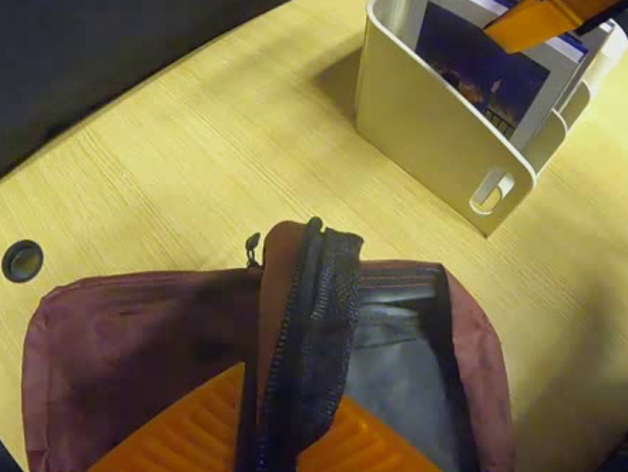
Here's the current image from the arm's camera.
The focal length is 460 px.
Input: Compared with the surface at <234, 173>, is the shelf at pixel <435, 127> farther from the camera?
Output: No
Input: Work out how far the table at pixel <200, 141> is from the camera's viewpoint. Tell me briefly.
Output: About 0.531 metres.
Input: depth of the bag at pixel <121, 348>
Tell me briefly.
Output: Somewhere near 0.333 metres.
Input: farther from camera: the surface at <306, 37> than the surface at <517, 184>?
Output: Yes
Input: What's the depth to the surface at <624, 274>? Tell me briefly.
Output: Around 0.488 metres.
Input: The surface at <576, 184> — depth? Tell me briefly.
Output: 0.538 metres from the camera.
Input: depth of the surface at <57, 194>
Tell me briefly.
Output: 0.489 metres from the camera.
